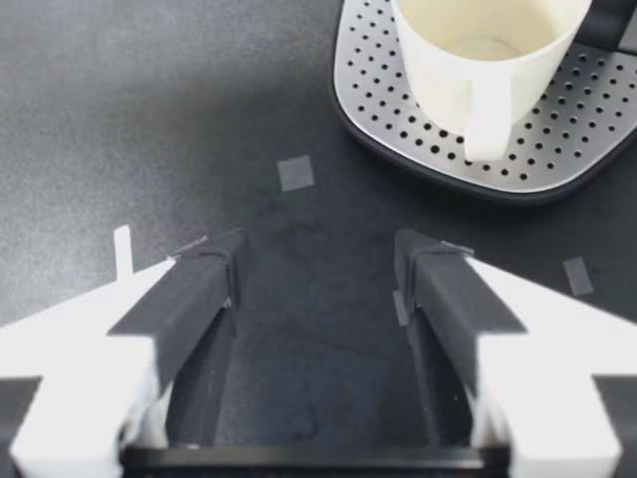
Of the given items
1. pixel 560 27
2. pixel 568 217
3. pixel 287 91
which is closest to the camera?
pixel 560 27

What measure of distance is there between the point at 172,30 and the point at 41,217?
0.15 metres

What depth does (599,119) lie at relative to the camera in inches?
12.52

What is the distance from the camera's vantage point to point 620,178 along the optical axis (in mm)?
343

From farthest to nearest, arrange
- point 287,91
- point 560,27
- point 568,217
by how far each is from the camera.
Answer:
point 287,91 → point 568,217 → point 560,27

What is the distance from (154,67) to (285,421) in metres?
0.24

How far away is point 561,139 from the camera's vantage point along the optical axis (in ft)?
1.04

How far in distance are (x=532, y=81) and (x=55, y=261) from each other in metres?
0.28

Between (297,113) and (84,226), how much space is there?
0.15 m

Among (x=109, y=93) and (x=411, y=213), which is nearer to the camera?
(x=411, y=213)

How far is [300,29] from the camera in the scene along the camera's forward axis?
0.40m

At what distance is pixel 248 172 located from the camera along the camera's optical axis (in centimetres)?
37.7

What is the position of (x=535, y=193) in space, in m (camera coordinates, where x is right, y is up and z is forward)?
(0.109, 0.027, 0.314)

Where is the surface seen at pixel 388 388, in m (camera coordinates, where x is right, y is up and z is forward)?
(0.038, -0.074, 0.332)

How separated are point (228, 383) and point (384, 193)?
0.449ft

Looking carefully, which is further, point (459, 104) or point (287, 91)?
point (287, 91)

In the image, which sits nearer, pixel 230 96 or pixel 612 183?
pixel 612 183

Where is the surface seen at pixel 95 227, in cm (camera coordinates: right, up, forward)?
(-13.3, 1.2, 38.1)

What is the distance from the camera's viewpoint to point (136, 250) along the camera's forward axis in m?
0.37

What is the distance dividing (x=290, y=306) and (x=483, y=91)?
0.16 m

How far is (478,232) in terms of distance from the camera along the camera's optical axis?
1.138ft

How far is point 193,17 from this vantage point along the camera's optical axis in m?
0.41

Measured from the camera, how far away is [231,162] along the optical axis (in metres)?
0.38
